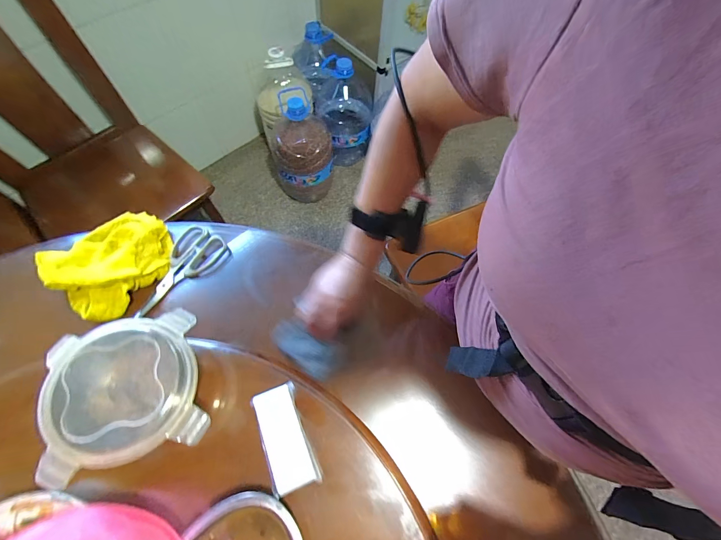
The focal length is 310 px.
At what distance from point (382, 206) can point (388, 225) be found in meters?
0.033

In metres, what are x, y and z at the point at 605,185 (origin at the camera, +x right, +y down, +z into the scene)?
(0.117, -0.041, 0.150)

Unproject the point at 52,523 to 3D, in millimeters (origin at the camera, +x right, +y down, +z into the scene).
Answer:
(-297, 244, 301)

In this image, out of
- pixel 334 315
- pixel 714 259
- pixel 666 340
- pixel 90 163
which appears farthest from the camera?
pixel 90 163

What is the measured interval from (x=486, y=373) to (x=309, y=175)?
3.856ft

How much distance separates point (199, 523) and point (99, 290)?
0.349 meters

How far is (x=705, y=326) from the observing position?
138mm

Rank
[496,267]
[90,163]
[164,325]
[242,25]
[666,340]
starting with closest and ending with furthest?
[666,340], [496,267], [164,325], [90,163], [242,25]

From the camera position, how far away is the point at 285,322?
0.471 meters

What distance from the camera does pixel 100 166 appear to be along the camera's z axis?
108.8cm

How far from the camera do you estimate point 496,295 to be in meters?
0.217

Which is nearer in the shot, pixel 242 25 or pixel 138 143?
pixel 138 143

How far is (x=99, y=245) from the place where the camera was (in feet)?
1.612

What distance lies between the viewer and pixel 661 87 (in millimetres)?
124

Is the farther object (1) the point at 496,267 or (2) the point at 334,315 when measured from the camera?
(2) the point at 334,315

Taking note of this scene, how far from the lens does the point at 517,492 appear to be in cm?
40.3

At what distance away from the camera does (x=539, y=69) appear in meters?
0.165

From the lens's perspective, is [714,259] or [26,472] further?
[26,472]

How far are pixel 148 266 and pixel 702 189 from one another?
1.923 ft

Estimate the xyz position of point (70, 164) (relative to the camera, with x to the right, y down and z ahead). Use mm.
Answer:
(-966, -353, 1042)

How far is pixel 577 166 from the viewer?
0.513 feet

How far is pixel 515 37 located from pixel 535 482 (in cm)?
49.5

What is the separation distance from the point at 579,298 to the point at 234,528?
41.6cm
